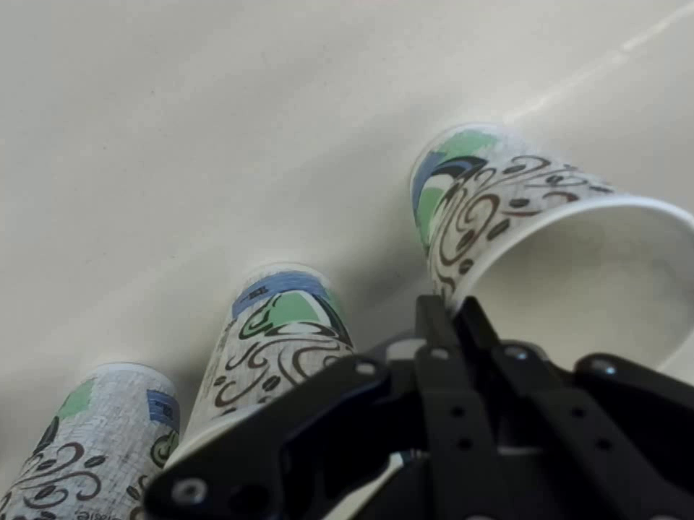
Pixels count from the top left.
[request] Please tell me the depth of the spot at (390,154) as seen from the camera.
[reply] 25.2 centimetres or so.
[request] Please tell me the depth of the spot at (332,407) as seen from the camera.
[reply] 10.6 centimetres or so.
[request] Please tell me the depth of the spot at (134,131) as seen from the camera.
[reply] 23.4 centimetres or so.
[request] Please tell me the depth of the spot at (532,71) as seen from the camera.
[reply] 23.7 centimetres or so.
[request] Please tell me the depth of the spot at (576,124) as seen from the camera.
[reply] 25.2 centimetres or so.
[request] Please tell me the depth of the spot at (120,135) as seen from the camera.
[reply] 23.4 centimetres or so.
